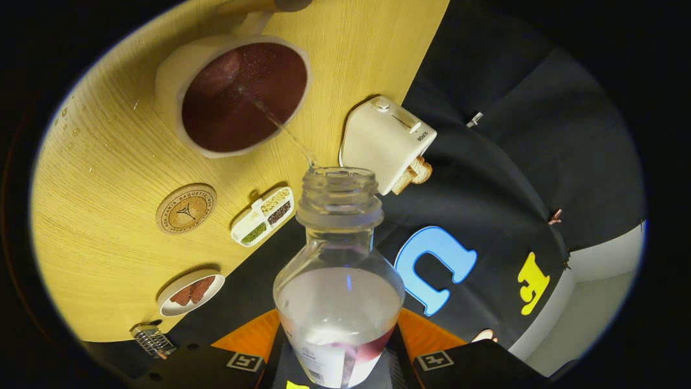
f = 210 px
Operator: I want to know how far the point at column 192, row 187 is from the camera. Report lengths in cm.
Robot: 21 cm.
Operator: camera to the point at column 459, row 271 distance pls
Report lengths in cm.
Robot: 67 cm.
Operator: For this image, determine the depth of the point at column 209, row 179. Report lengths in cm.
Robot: 23 cm.
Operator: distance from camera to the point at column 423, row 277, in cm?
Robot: 65 cm.
